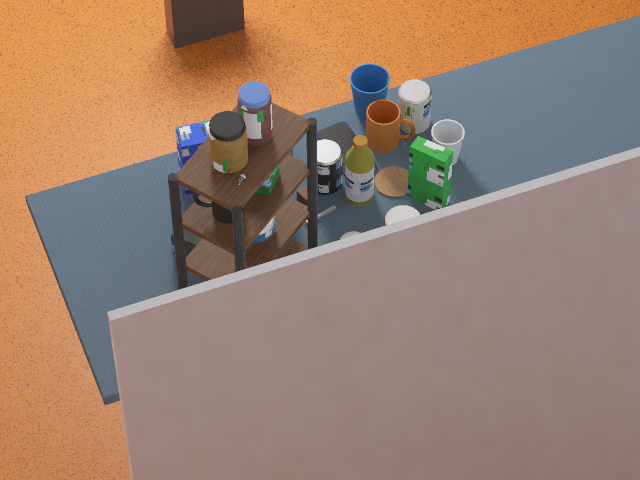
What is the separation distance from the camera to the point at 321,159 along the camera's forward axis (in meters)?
4.398

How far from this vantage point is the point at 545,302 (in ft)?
13.268

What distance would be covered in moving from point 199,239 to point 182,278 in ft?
0.493

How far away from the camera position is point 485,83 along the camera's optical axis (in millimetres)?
4681

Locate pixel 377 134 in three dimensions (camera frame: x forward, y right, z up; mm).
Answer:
(4507, 128, 234)

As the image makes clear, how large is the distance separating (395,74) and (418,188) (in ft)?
4.472

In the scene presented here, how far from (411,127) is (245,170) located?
66.0cm

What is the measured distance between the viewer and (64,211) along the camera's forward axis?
4451mm

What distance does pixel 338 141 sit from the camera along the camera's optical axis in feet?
14.971

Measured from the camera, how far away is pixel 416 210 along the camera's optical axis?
429.8 cm

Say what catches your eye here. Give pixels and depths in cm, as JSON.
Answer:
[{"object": "cup", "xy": [449, 136], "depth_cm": 452.8}]

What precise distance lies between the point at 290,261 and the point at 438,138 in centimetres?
98.8

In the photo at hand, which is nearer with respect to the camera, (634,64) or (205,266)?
(205,266)

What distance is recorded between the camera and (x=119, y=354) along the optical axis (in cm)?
363.4

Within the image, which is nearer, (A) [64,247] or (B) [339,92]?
(A) [64,247]

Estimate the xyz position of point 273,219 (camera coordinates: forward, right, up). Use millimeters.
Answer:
(4198, -96, 42)

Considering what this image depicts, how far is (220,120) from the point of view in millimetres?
3898

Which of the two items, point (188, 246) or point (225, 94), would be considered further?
point (225, 94)
